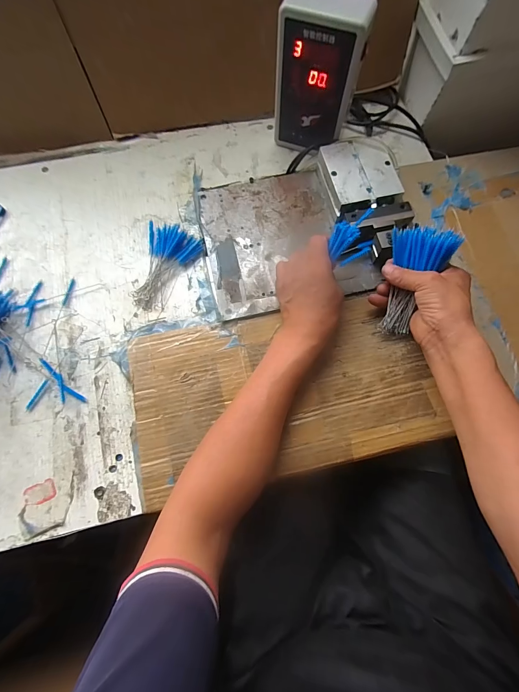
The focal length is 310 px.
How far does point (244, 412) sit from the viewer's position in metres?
0.340

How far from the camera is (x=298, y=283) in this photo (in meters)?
0.374

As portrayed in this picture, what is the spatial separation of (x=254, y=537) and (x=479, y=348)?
347 millimetres

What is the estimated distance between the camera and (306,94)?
0.443m

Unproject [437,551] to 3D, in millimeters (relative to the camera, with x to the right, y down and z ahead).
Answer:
(233, 268, 400)

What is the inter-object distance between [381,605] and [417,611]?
0.044 meters

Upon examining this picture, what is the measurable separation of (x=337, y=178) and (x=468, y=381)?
0.329m

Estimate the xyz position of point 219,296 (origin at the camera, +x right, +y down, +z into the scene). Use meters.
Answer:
(-0.057, -0.070, 0.437)

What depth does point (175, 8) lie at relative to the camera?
1.444 ft

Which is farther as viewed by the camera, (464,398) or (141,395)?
(141,395)

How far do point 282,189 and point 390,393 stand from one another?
1.168 feet

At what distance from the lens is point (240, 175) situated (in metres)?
0.518

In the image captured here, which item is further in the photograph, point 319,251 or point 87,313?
point 87,313

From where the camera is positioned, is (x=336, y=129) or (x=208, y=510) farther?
(x=336, y=129)

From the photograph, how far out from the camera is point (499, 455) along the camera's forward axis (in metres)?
0.294

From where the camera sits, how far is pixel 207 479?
1.007 ft

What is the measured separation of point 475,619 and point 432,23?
2.696ft

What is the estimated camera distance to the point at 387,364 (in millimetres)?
414

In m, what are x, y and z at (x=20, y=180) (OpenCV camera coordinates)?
(-0.402, -0.279, 0.516)

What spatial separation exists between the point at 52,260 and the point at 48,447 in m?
0.277

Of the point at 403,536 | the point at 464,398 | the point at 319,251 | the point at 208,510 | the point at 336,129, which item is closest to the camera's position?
the point at 208,510

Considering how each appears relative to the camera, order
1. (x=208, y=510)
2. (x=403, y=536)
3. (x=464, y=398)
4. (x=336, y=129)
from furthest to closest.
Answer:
1. (x=336, y=129)
2. (x=403, y=536)
3. (x=464, y=398)
4. (x=208, y=510)

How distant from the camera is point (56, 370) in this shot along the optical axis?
413mm
